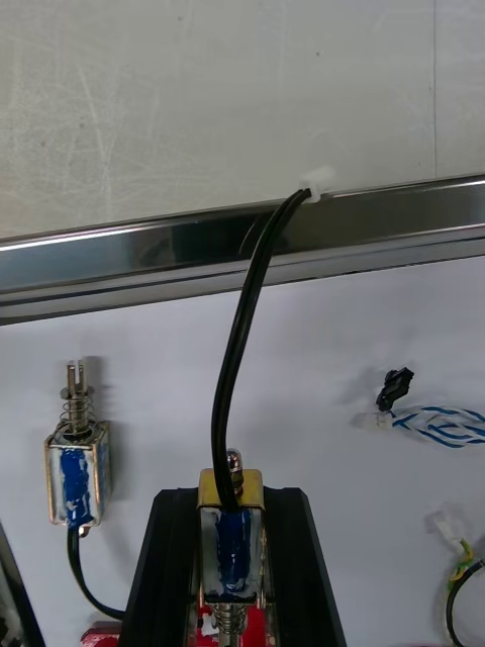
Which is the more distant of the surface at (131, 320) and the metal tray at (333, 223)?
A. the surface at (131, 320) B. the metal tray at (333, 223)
A
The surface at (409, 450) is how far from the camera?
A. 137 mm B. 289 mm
A
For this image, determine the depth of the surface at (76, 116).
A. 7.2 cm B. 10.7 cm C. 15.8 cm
B
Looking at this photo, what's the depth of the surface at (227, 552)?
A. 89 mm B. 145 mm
A
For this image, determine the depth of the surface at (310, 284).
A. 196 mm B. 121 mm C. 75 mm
B
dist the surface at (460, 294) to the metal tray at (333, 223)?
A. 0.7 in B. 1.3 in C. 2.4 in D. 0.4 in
C
